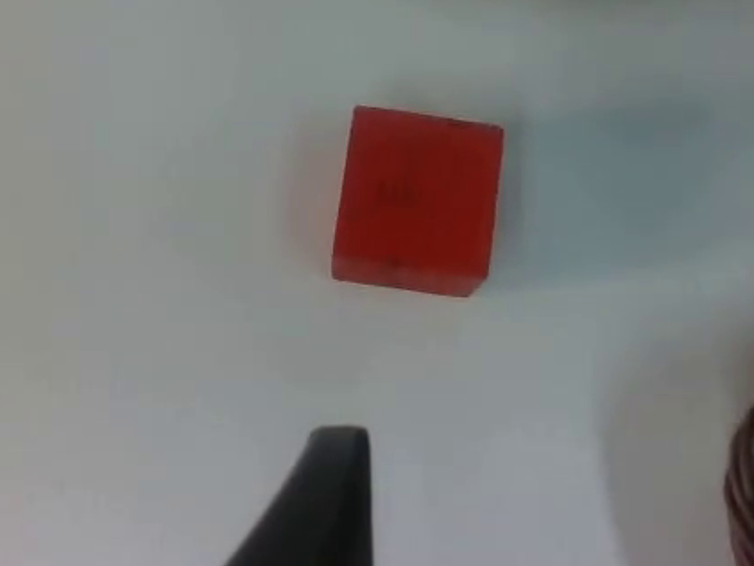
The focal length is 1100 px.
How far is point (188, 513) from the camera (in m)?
0.359
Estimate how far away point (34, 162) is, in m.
0.384
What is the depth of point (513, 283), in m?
0.383
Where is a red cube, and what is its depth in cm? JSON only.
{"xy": [418, 199], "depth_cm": 33.8}
